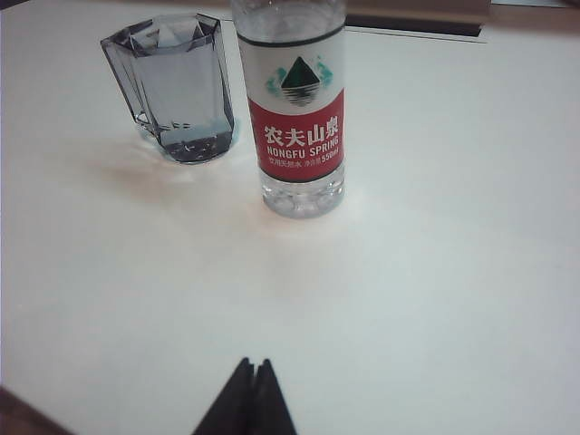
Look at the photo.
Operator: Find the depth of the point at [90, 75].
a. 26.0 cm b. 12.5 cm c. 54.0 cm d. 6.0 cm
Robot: c
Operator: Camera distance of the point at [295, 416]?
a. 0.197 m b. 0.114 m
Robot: a
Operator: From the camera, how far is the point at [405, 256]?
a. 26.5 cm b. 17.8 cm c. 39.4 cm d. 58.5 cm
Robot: a
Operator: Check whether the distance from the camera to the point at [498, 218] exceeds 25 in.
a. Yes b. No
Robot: b
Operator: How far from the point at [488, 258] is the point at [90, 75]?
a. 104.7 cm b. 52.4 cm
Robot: b
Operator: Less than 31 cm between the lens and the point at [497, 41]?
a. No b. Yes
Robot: a
